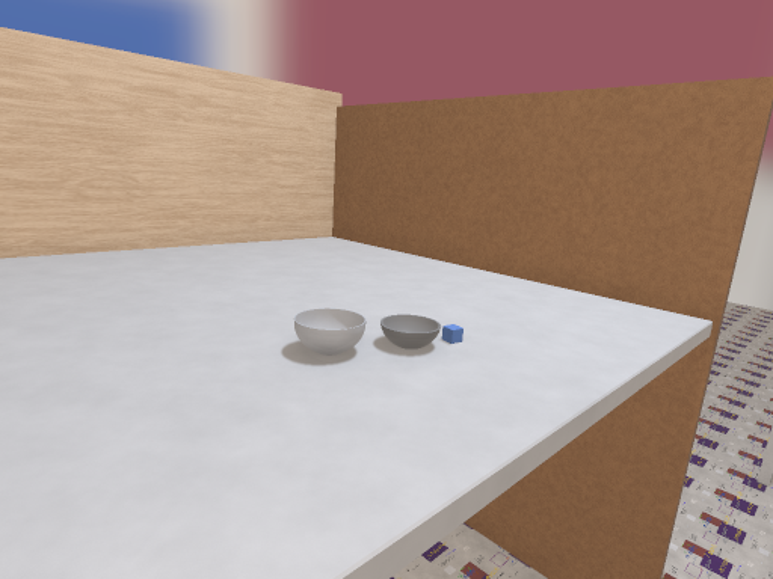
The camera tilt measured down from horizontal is 14°.
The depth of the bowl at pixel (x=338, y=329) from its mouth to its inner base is 0.037 m.
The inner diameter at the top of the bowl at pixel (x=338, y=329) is 0.085 m.
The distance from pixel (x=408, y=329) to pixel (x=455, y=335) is 0.065 m.
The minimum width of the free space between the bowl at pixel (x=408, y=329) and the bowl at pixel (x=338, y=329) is 0.026 m.
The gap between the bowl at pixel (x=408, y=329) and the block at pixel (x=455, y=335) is 0.016 m.
